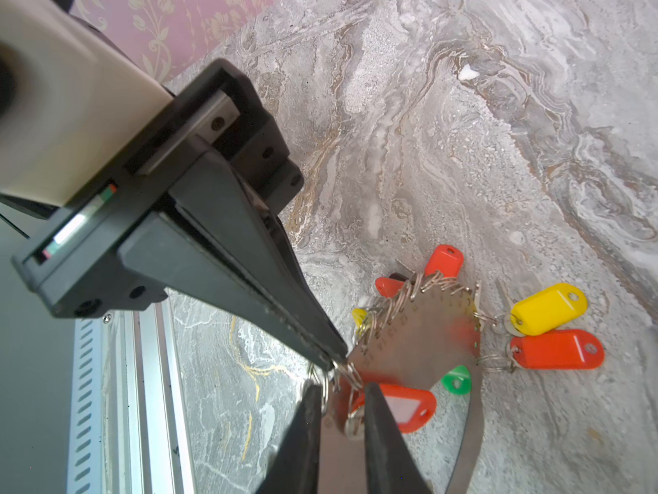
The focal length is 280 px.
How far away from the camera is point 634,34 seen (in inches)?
9.04

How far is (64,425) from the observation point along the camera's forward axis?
0.966 ft

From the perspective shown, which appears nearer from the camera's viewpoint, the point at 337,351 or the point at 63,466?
the point at 337,351

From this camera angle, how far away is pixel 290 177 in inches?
5.74

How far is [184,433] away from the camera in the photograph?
0.813 ft

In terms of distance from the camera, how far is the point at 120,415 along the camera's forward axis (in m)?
0.276

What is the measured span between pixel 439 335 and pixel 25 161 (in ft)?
0.555

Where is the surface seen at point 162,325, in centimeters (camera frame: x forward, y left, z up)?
(30.1, 17.3, -7.6)

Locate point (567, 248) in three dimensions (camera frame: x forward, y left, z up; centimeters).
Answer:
(19.2, -17.1, -0.1)

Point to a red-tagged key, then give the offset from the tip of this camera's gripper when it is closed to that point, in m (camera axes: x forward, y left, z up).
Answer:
[407, 411], offset (0.029, -0.032, -0.020)

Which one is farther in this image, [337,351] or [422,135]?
[422,135]

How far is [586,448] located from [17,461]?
490 millimetres

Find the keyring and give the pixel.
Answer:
(418, 338)

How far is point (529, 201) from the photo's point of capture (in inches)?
8.35

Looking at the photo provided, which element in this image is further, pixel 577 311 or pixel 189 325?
pixel 189 325

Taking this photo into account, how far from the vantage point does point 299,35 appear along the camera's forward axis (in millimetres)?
416

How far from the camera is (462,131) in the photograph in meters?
0.256

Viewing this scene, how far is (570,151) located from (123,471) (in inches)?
17.86

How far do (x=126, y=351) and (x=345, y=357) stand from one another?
0.995 feet
